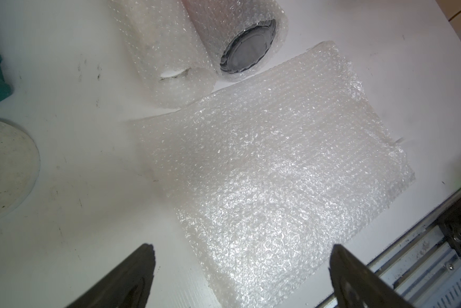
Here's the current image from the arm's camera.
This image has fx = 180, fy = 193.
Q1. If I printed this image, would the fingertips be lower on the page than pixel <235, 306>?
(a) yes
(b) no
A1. b

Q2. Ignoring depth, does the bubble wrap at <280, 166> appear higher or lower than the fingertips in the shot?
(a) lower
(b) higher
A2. b

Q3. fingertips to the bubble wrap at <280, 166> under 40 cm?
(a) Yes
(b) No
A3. a

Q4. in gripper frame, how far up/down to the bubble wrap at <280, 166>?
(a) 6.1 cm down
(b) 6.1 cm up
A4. a

